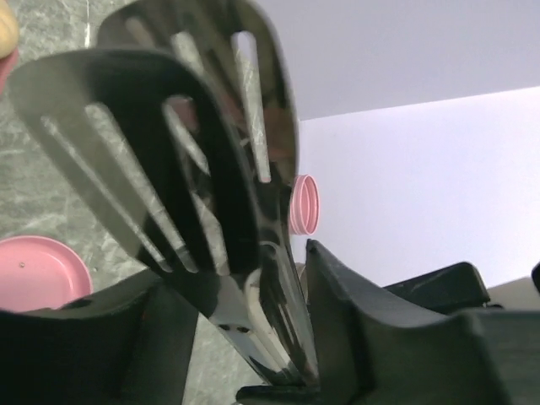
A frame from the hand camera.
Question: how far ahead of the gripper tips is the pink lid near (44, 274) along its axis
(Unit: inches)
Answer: approx. 2.6 inches

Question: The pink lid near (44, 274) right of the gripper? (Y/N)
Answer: N

